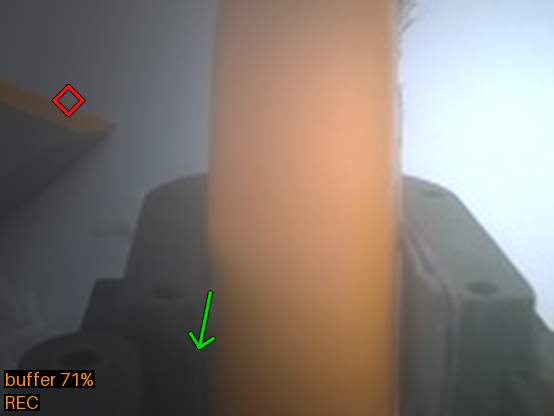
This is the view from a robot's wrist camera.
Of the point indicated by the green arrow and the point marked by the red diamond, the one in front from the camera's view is the point indicated by the green arrow.
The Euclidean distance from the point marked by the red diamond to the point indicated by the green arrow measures 330 mm.
